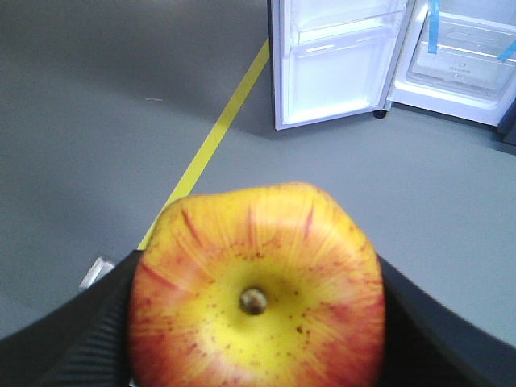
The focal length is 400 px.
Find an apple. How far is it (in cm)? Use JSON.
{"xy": [256, 292], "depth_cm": 10.0}
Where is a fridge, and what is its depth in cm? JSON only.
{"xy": [348, 56], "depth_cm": 114.9}
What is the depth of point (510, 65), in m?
1.198
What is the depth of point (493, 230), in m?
1.170
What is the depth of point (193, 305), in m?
0.095
